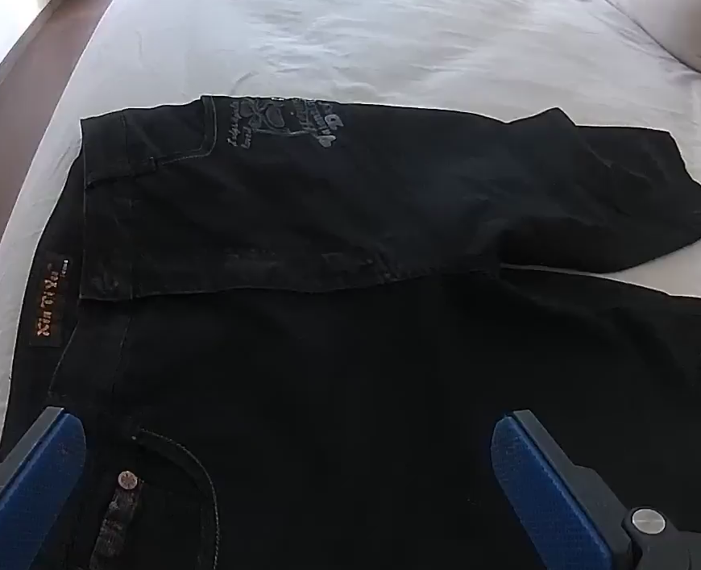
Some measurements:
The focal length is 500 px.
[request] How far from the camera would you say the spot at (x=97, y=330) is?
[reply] About 25.3 cm.
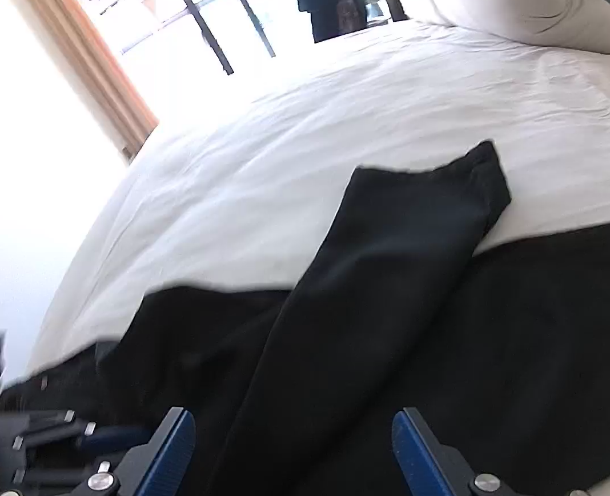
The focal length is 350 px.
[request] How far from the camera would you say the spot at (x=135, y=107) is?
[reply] About 206.2 cm.
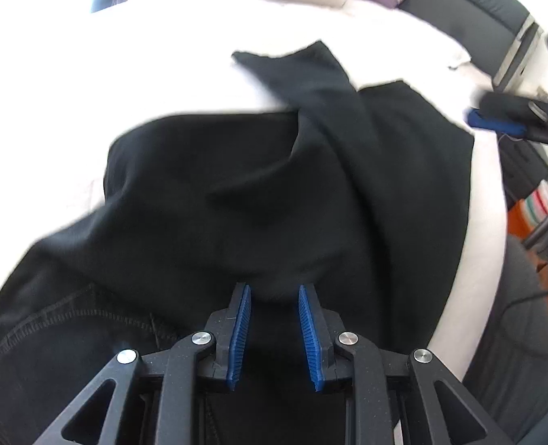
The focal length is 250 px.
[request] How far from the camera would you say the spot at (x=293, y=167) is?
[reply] About 17.6 cm.
